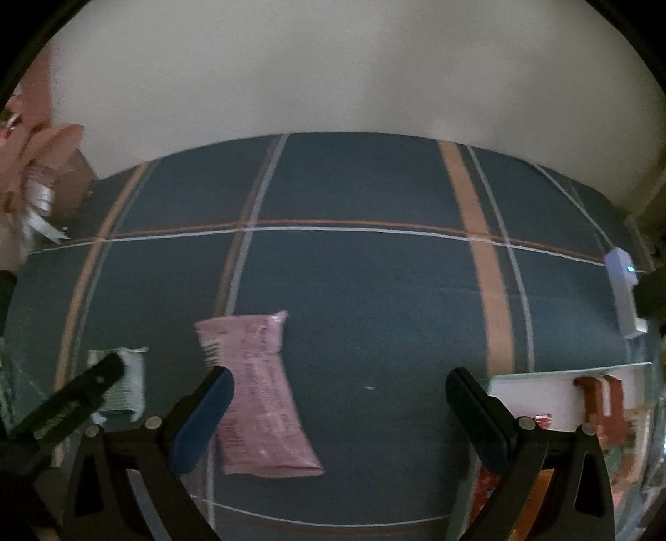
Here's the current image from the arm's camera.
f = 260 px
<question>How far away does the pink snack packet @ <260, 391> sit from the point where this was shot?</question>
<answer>14.0 centimeters</answer>
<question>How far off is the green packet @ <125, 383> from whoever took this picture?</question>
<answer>13.4 centimeters</answer>
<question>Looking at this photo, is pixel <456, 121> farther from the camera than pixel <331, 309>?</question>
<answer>yes</answer>
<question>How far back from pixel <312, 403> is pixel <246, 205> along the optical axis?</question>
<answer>7.0 centimeters</answer>
